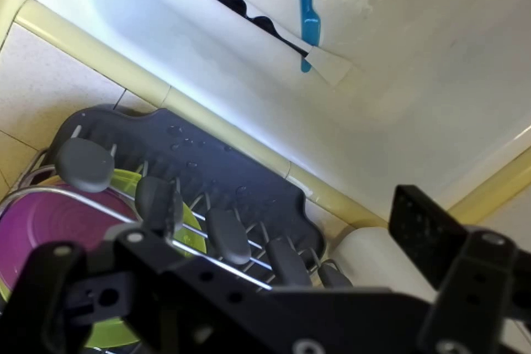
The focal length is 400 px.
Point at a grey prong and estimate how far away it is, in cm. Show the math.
Pixel: (83, 165)
Endpoints: (57, 155), (112, 175)
Size in pixels = sqrt((112 - 57)^2 + (175 - 155)^2) = 59 px
Physical size: about 3.8 cm
Depth = focal length * physical size / size in pixels = 400 * 3.8 / 59 = 25.8 cm
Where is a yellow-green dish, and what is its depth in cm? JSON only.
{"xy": [111, 333], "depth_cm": 39.9}
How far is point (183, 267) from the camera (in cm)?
9.4
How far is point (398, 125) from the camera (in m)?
0.518
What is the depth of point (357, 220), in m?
0.450
